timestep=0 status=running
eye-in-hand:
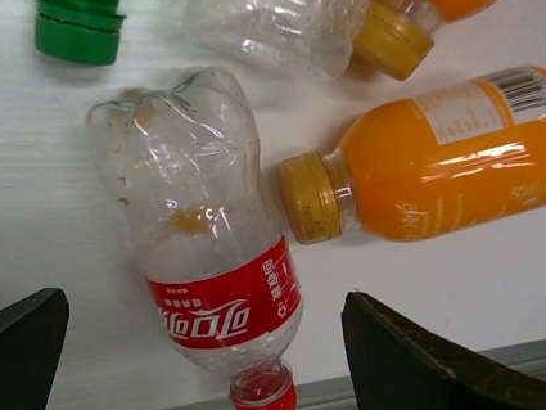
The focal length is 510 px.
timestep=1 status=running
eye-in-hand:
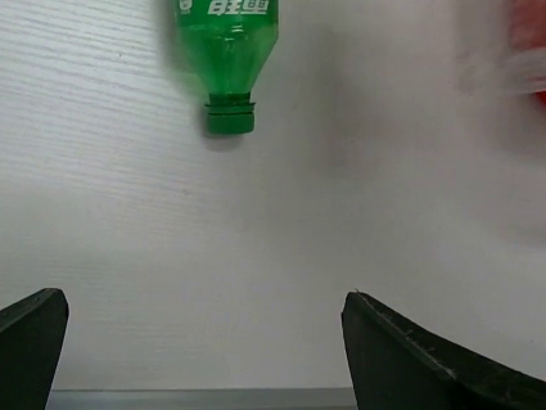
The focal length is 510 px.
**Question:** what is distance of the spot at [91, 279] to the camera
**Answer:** 11.9 in

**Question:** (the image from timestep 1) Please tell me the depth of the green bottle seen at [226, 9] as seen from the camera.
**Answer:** 11.0 in

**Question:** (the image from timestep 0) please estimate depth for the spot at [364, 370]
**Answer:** 5.0 in

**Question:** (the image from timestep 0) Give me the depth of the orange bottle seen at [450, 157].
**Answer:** 8.1 in

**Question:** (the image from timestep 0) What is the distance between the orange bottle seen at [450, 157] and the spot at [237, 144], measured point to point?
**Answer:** 3.4 in

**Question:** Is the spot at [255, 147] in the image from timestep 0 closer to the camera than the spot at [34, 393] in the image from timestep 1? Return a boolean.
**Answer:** false

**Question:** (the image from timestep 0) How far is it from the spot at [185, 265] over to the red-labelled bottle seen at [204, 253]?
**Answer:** 0.3 in

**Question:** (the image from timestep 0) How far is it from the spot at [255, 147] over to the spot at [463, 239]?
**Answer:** 6.6 in

